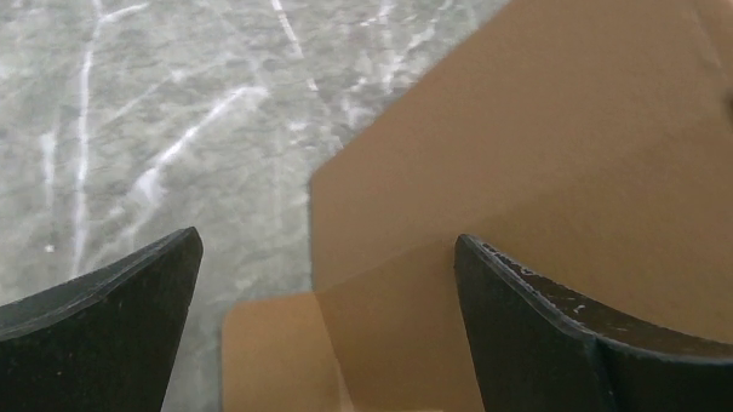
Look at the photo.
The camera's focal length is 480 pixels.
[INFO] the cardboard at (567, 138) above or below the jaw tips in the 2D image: above
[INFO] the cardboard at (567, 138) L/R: right
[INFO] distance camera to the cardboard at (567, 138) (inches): 5.1
